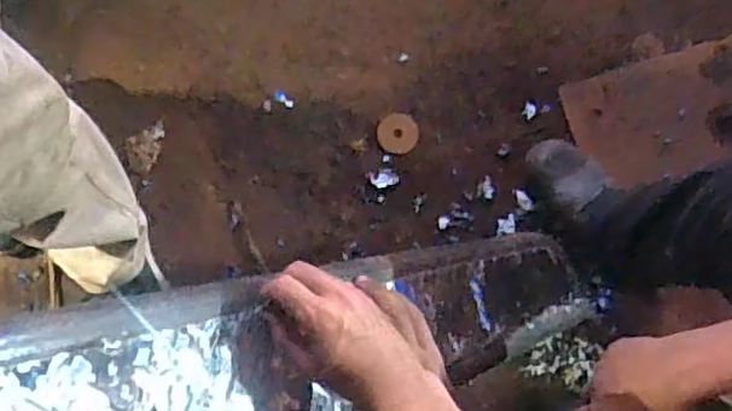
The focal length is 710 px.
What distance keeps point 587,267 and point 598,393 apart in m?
0.48

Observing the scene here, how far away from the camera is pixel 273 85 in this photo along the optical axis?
1.19 meters

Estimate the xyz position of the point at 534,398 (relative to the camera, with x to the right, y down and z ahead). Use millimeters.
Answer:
(270, 308, 1142)

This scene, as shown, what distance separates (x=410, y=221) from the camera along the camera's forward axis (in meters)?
1.16

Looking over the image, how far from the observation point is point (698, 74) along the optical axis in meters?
1.19

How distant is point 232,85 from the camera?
1181 millimetres

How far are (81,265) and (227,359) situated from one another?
51.9cm

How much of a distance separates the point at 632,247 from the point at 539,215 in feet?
0.50

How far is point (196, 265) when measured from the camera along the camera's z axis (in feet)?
3.79

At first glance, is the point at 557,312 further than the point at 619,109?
No

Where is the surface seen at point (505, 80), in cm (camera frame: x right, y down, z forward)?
(23.4, -21.0, 119.8)

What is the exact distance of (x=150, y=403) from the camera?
0.43m

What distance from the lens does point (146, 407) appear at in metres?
0.42

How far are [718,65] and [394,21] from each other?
1.790ft

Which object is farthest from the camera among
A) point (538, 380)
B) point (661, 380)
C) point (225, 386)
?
point (538, 380)

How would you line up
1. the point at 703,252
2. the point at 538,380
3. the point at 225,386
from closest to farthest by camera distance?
the point at 225,386 → the point at 703,252 → the point at 538,380

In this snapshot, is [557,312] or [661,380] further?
[557,312]

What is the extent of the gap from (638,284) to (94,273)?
785mm

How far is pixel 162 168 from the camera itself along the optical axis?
1161mm

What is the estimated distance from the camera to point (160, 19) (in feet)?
3.88

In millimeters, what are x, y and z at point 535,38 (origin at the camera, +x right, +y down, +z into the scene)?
(286, -282, 1203)

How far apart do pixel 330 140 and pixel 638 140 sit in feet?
1.71
